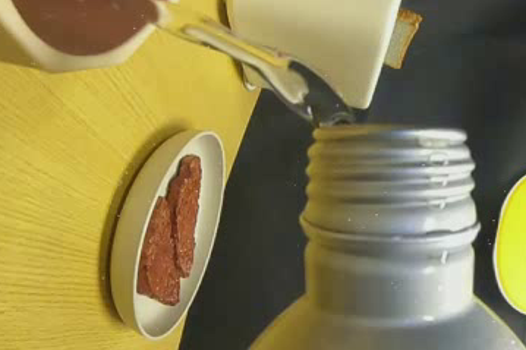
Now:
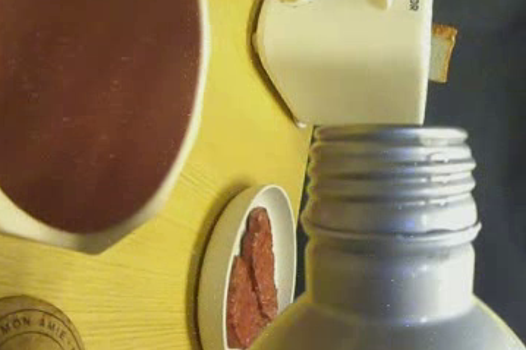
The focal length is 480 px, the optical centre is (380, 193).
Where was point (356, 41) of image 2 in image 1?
[324, 8]
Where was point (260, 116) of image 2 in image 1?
[212, 65]
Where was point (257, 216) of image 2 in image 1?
[189, 162]
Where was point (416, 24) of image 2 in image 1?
[386, 2]
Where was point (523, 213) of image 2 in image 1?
hidden
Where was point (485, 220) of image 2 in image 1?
hidden
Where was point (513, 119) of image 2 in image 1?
[455, 121]
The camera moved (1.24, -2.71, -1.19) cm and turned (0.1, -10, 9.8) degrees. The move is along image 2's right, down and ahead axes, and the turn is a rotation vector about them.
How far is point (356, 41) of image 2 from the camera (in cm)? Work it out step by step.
Same point in image 1: (324, 8)
Lens distortion: too large to triangulate
Depth ≈ 42.3 cm
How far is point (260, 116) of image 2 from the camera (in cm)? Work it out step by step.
Same point in image 1: (212, 65)
Lens distortion: too large to triangulate
Depth ≈ 48.2 cm
